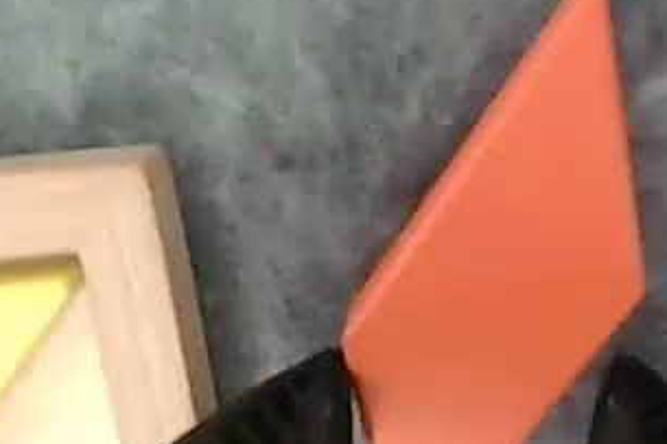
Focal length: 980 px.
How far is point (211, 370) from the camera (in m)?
0.120
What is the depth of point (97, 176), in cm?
10.5
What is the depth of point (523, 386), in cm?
11.1
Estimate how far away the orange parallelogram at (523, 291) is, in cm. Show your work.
Real size ≈ 2.5 cm
Opposite edges: (413, 215), (602, 346)
Size in the image = √((602 - 413)² + (346 - 215)²) = 230 px
Distance = focal length × real size / size in the image = 980 × 2.5 / 230 = 10.7 cm
